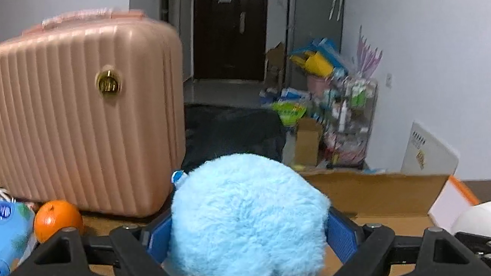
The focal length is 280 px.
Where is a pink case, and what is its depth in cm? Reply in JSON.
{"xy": [62, 133], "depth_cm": 27.1}
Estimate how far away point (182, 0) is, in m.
3.575
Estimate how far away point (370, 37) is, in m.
1.880
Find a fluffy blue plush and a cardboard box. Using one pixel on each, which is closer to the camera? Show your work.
Fluffy blue plush: at (249, 222), depth ≈ 12.2 cm
Cardboard box: at (310, 131), depth ≈ 200.4 cm
Comparison: 12.2 < 200.4
Closer: fluffy blue plush
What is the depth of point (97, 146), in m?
0.279
